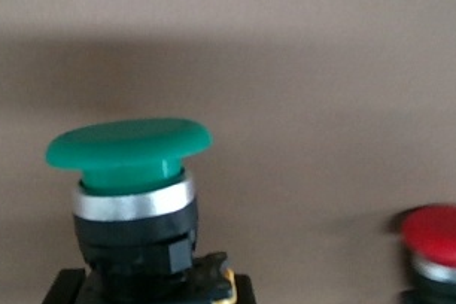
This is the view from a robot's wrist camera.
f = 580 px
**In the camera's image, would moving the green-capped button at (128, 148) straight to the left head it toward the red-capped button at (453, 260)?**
no

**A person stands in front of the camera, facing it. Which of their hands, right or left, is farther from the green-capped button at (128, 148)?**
left

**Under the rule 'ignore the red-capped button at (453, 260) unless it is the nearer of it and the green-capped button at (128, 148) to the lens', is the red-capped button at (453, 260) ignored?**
yes

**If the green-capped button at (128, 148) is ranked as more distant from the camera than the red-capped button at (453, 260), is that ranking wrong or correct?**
wrong

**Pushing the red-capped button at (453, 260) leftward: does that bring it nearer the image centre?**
yes

